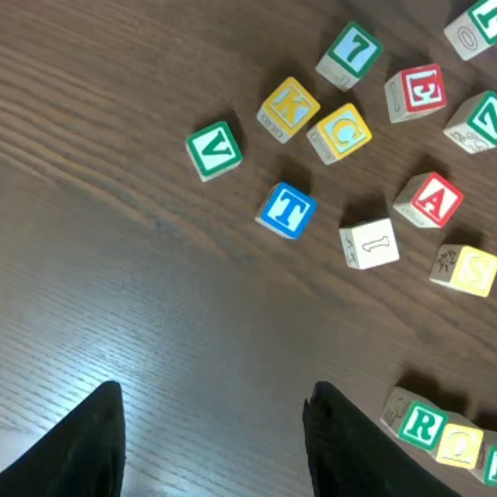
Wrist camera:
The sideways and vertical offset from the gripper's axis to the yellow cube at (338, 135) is 0.087 m right and 0.007 m up.
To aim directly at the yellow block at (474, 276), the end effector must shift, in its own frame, down.
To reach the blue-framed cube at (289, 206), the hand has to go right.
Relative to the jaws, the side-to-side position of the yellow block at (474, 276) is 0.186 m right.
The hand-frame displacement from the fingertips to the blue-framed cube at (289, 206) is 0.053 m right, 0.037 m down and 0.219 m forward.
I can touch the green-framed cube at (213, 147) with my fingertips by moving 0.001 m right, 0.000 m up and 0.233 m forward.
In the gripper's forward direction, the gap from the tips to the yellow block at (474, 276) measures 0.205 m.
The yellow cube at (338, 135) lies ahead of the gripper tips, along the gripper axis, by 0.240 m.
